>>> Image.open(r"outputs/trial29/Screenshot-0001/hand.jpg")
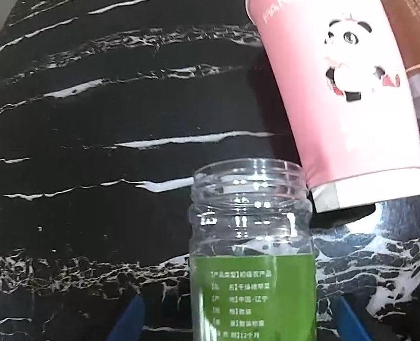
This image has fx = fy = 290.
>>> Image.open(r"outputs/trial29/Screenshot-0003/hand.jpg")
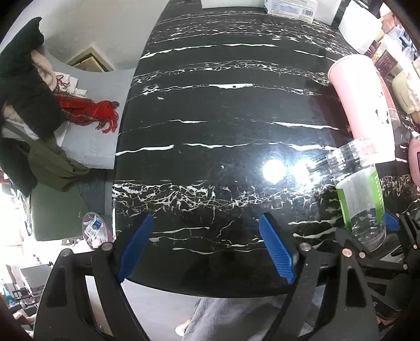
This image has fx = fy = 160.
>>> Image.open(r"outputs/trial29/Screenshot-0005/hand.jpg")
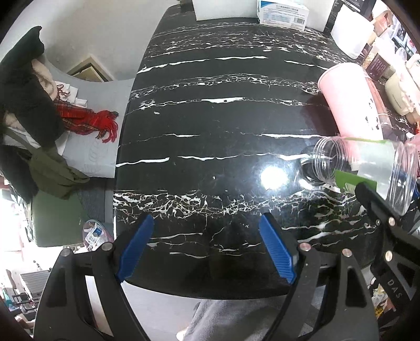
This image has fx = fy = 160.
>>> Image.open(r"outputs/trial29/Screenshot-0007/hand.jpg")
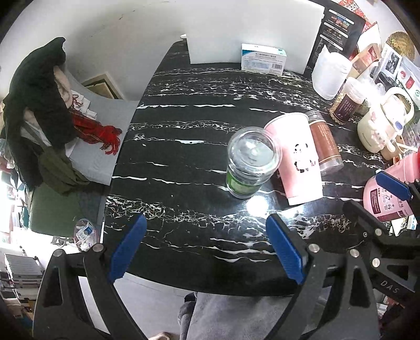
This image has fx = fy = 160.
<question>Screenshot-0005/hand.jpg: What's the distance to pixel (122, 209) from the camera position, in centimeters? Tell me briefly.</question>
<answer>The camera sees pixel (122, 209) at a depth of 20.5 centimeters.</answer>
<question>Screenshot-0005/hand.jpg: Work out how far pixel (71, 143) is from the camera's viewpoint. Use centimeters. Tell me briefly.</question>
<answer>The camera sees pixel (71, 143) at a depth of 51.5 centimeters.</answer>
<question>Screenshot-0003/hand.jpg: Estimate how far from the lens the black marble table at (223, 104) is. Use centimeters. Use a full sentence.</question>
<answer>The camera is separated from the black marble table at (223, 104) by 19.4 centimeters.</answer>
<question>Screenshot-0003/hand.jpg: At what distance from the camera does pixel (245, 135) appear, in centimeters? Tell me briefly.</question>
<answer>The picture puts pixel (245, 135) at a depth of 18.3 centimeters.</answer>
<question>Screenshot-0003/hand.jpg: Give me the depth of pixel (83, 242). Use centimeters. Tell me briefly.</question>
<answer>The distance from the camera to pixel (83, 242) is 100.4 centimeters.</answer>
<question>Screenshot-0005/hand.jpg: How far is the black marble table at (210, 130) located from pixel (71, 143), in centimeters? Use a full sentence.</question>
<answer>Taking depth into account, the black marble table at (210, 130) and pixel (71, 143) are 67.5 centimeters apart.</answer>
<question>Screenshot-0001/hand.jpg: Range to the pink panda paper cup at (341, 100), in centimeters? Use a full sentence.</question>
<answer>The picture puts the pink panda paper cup at (341, 100) at a depth of 11.5 centimeters.</answer>
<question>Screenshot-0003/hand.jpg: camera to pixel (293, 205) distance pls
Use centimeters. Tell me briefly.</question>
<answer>The camera depth at pixel (293, 205) is 16.2 centimeters.</answer>
